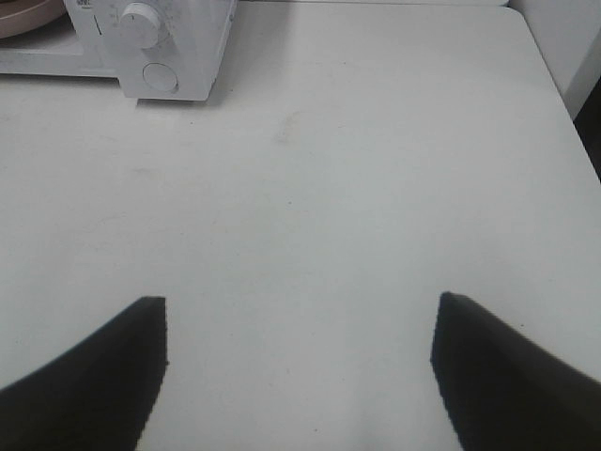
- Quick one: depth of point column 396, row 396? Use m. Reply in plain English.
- Point column 396, row 396 is at a depth of 0.332m.
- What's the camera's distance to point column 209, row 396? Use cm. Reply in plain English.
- The estimated depth of point column 209, row 396 from the camera is 33.3cm.
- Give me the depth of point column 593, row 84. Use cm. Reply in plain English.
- In camera coordinates, point column 593, row 84 has a depth of 52.8cm.
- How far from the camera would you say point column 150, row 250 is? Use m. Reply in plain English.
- Point column 150, row 250 is at a depth of 0.410m.
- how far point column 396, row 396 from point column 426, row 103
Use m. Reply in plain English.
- Measured in 3D, the distance from point column 396, row 396 to point column 426, row 103 is 0.328m.
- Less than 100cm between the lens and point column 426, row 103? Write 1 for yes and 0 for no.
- 1
